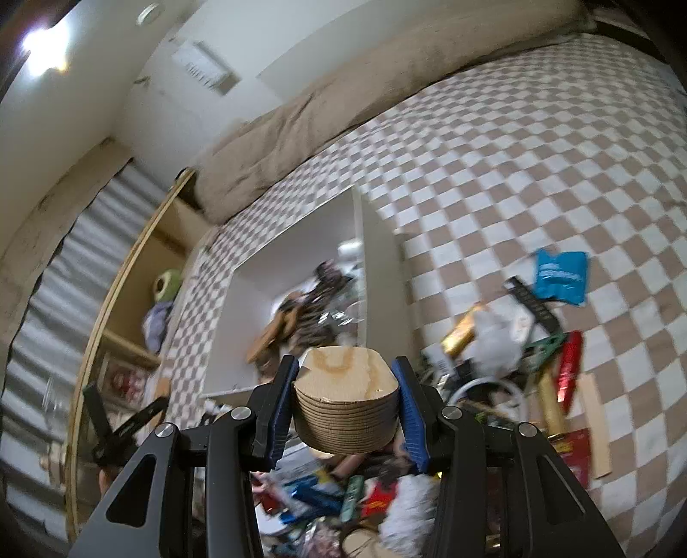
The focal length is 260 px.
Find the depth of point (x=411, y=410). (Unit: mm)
79 mm
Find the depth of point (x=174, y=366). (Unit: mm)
732 mm
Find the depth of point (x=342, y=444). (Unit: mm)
84 mm
